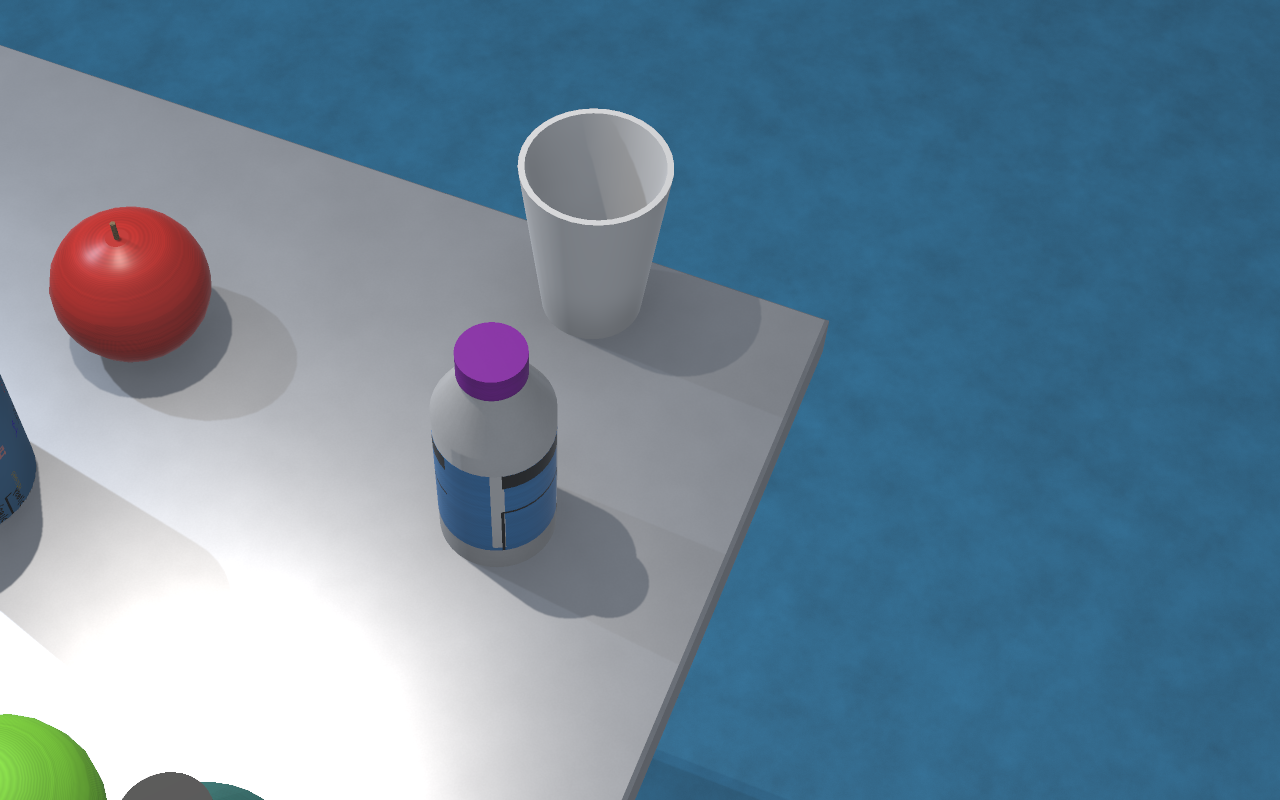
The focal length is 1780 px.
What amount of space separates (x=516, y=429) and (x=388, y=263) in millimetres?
205

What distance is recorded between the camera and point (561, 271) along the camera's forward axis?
829mm

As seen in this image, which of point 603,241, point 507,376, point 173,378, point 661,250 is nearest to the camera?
point 507,376

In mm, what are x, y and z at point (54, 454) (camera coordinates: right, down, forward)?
(-271, 25, 825)

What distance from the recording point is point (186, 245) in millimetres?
827

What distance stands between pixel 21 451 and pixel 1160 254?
156.8cm

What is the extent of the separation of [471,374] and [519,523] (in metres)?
0.095

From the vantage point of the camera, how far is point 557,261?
823mm

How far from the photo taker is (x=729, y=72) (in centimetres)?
221.4

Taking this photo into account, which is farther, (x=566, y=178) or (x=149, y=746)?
(x=566, y=178)

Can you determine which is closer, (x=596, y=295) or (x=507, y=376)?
(x=507, y=376)

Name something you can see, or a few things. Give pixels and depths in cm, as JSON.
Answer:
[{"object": "bottle", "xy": [495, 449], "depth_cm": 72.6}]

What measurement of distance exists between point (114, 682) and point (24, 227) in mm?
265

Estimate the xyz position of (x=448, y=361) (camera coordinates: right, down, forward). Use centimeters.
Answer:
(-9.3, -1.9, 86.4)

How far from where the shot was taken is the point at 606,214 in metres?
0.874

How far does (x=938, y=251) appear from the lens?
2.063 metres

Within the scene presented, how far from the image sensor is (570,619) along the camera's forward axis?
0.787m

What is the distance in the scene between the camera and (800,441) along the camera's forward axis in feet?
6.247
